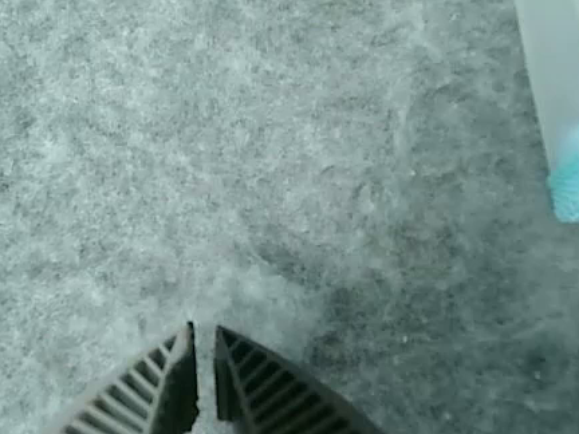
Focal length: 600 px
<question>Could you check which is nearer to the camera, the point at column 154, row 367 or the point at column 168, row 114? Reply in plain English.</question>
<answer>The nearer one is the point at column 154, row 367.</answer>
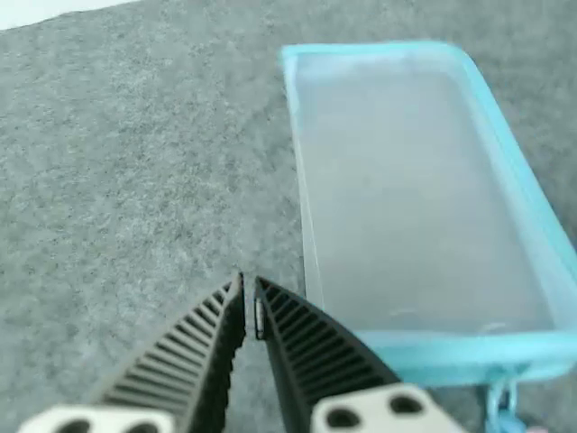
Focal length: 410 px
<question>Could you check which is nearer to the camera, the point at column 493, row 352 or the point at column 339, row 337? Reply in plain English.</question>
<answer>The nearer one is the point at column 339, row 337.</answer>
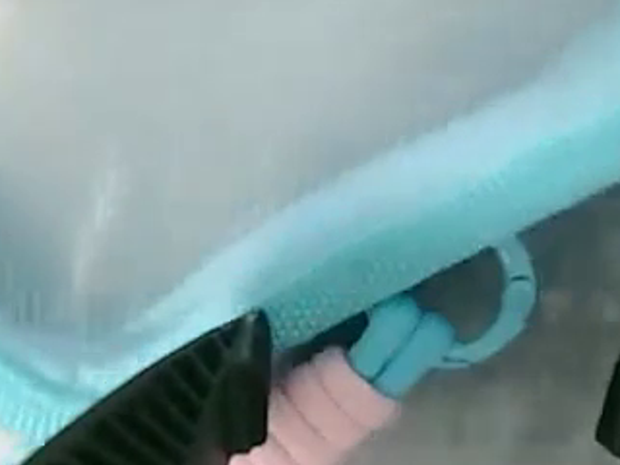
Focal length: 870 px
<question>Could you check which is nearer to the camera, the point at column 529, row 452 or the point at column 148, row 394? Reply in plain English.</question>
<answer>The nearer one is the point at column 148, row 394.</answer>
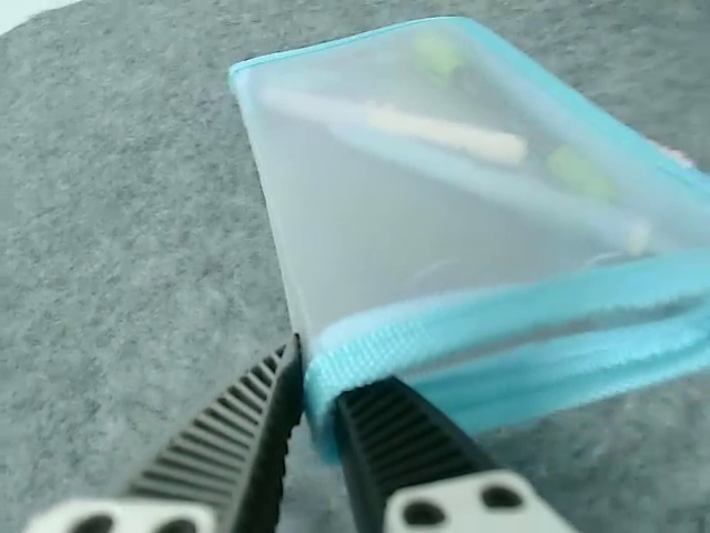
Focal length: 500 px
<question>Could you check which is nearer to the camera, the point at column 131, row 512 or the point at column 89, row 299? Reply in plain English.</question>
<answer>The nearer one is the point at column 131, row 512.</answer>
